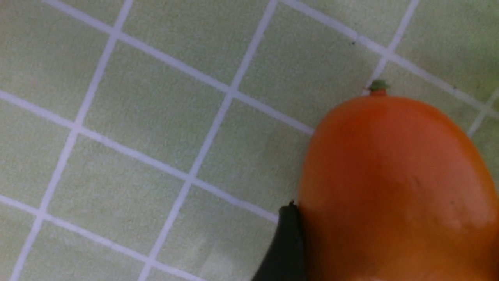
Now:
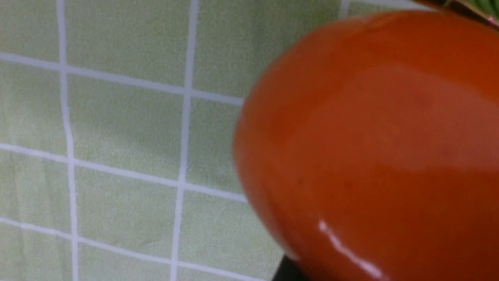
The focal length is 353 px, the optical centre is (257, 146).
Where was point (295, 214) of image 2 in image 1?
moved
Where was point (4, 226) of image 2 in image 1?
out of view
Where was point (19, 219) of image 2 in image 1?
out of view
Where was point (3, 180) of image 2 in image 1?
out of view
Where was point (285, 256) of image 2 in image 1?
on the gripper
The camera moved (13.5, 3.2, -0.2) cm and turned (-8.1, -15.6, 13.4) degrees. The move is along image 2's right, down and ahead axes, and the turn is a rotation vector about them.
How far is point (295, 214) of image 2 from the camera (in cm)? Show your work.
Match in image 1: it moved, so can't triangulate
Depth by eye ≈ 7.7 cm
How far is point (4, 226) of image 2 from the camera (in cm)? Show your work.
Match in image 1: out of view, so can't triangulate
Depth by eye ≈ 17.1 cm
